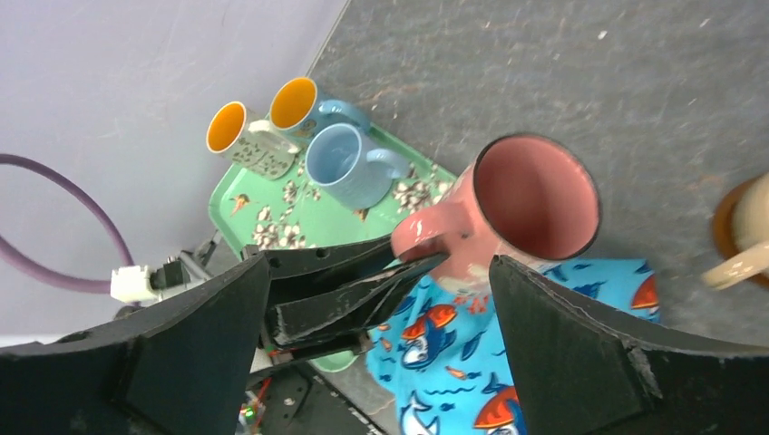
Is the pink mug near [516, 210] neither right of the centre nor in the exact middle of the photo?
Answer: No
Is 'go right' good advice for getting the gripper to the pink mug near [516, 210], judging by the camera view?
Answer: Yes
